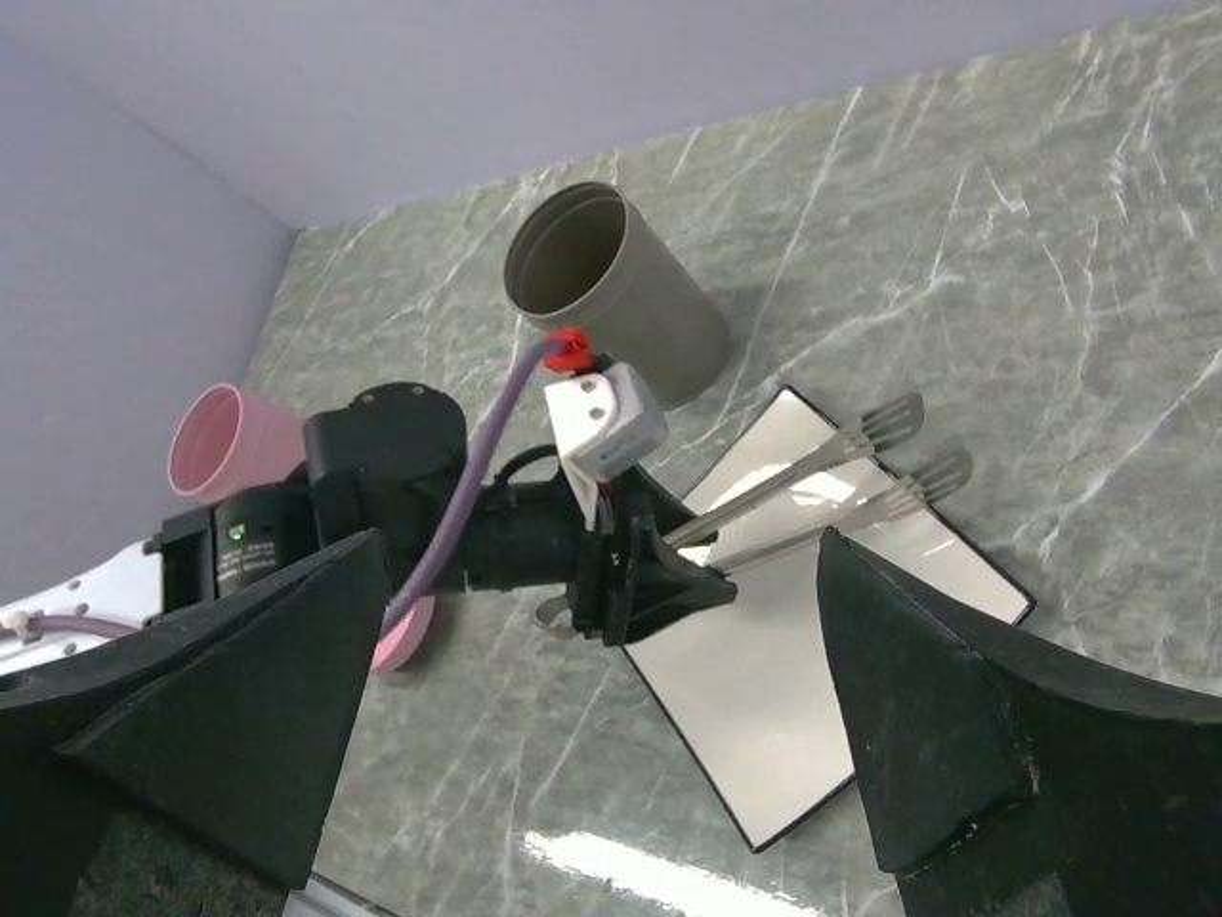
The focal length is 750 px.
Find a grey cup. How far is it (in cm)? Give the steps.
Position in the image: (659, 306)
Endpoints: (534, 215), (705, 386)
Size in the image = √((705 - 534)² + (386 - 215)²) = 242 px
Physical size ≈ 18.0 cm
Depth = focal length × physical size / size in the image = 750 × 18.0 / 242 = 55.8 cm
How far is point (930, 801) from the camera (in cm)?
9.3
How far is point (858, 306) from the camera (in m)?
0.548
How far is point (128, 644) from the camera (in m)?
0.090
